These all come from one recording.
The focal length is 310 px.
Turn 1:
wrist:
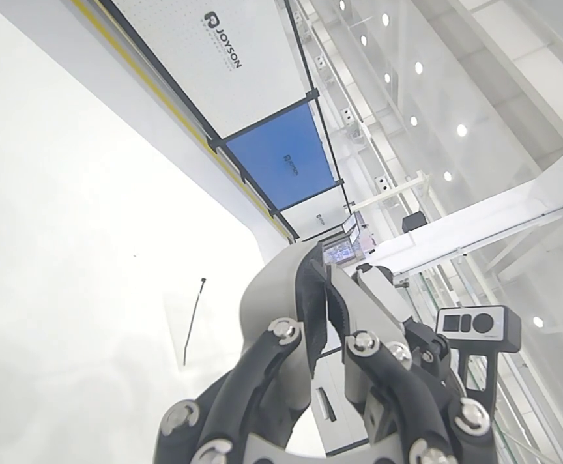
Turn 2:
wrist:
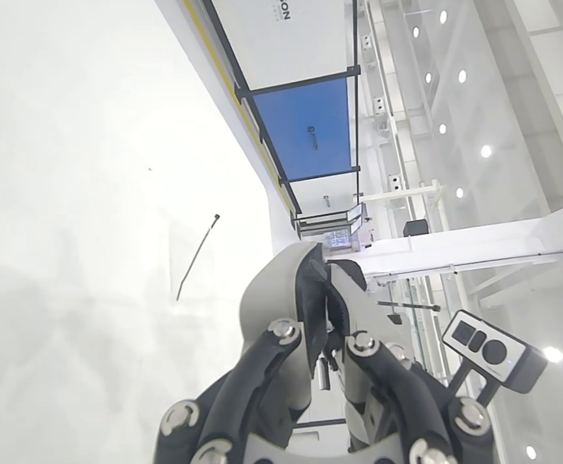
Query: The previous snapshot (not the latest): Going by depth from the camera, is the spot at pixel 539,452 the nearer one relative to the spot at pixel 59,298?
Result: No
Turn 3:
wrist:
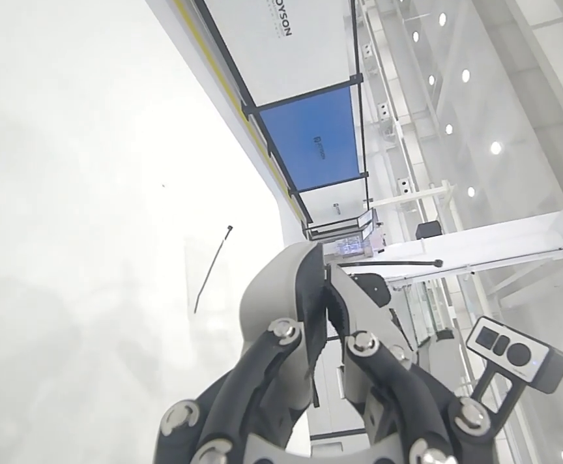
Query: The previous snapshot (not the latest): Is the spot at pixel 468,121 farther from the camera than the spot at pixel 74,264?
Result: Yes
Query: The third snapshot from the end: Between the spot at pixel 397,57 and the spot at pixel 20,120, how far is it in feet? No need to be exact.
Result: Around 18 feet
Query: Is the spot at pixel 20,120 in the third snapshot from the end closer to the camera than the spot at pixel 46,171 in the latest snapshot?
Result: No
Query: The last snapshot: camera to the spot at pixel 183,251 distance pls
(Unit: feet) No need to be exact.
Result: Around 1 foot
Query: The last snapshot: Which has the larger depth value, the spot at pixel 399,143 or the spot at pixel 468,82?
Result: The spot at pixel 399,143
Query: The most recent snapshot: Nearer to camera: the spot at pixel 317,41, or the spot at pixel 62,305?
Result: The spot at pixel 62,305
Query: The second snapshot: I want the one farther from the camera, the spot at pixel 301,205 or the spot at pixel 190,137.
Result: The spot at pixel 301,205
